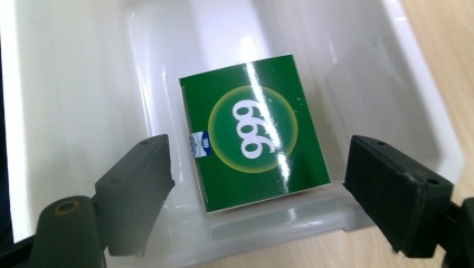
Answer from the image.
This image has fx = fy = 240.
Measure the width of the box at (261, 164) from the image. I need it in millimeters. 73
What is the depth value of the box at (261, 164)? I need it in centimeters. 14.2
